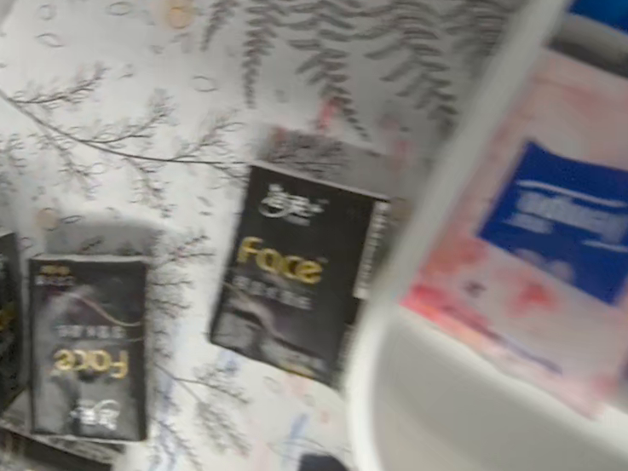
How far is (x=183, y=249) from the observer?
0.226 m

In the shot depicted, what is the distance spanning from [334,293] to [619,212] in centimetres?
7.8

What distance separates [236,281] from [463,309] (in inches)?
2.78

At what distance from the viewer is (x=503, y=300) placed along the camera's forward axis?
17.2cm

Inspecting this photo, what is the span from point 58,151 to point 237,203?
0.076 meters

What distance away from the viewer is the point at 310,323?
207 mm

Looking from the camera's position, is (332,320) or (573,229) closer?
(573,229)

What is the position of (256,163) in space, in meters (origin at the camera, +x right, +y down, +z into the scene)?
(-0.021, -0.024, 0.206)

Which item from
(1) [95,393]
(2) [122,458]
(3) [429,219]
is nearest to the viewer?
(3) [429,219]

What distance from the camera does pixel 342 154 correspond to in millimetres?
228

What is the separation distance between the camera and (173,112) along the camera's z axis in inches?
8.63

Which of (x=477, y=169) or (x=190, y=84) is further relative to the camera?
(x=190, y=84)

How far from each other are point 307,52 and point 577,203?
99 millimetres

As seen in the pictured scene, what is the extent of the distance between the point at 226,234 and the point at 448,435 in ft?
0.330

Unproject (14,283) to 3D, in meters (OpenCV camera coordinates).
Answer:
(-0.115, 0.019, 0.205)

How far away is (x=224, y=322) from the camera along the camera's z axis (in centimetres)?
20.8

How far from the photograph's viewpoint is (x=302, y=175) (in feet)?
0.678

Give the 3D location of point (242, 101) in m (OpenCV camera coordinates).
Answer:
(-0.027, -0.048, 0.222)

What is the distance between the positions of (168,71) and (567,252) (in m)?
0.138

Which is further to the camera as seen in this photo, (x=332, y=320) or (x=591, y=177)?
(x=332, y=320)

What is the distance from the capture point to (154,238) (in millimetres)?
224

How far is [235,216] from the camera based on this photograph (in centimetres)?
22.6

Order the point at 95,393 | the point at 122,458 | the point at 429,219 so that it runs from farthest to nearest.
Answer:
the point at 122,458
the point at 95,393
the point at 429,219
